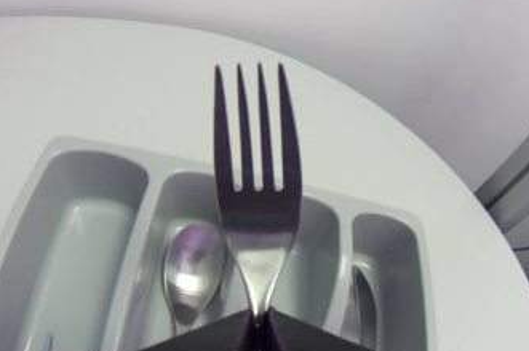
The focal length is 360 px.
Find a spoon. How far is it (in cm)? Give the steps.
Location: (190, 265)
Edge pixels: (162, 271), (219, 283)
Size in pixels = √((219 − 162)² + (283 − 271)²) = 58 px
Actual size ≈ 4.0 cm
Depth = focal length × actual size / size in pixels = 360 × 4.0 / 58 = 24.8 cm
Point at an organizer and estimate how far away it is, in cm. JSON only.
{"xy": [72, 241], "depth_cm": 24.8}
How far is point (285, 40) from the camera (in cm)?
48.7
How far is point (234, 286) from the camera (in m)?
0.24
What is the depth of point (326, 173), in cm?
35.0
